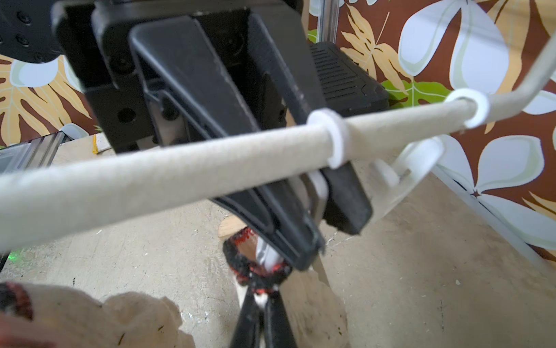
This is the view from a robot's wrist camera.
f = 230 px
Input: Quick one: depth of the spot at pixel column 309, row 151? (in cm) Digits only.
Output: 6.1
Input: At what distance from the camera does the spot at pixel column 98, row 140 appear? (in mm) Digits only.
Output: 500
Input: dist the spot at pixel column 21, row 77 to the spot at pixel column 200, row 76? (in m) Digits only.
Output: 0.662
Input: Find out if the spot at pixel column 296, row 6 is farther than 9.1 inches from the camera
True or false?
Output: false
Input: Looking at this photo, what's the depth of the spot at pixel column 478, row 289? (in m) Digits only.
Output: 0.295
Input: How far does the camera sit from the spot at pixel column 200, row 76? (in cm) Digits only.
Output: 6.6
